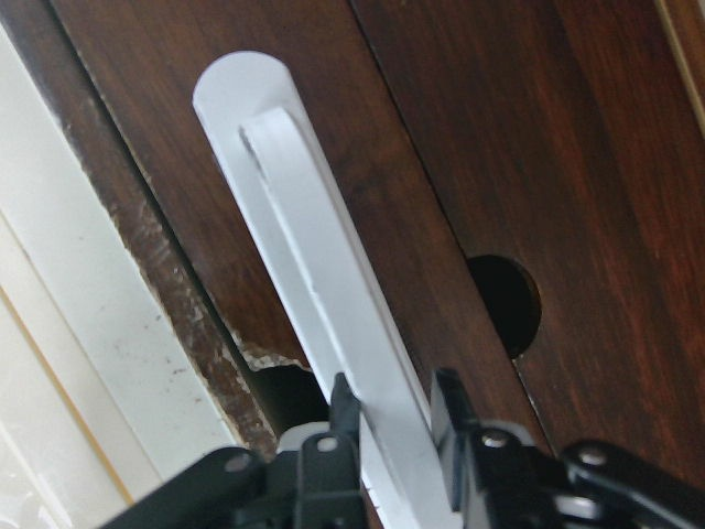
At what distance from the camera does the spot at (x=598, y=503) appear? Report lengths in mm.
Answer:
The camera's distance to the spot at (x=598, y=503) comes out to 98 millimetres.
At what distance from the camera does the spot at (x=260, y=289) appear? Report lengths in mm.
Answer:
The camera's distance to the spot at (x=260, y=289) comes out to 161 millimetres.
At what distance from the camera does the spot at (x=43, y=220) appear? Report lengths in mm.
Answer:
The camera's distance to the spot at (x=43, y=220) comes out to 154 millimetres.
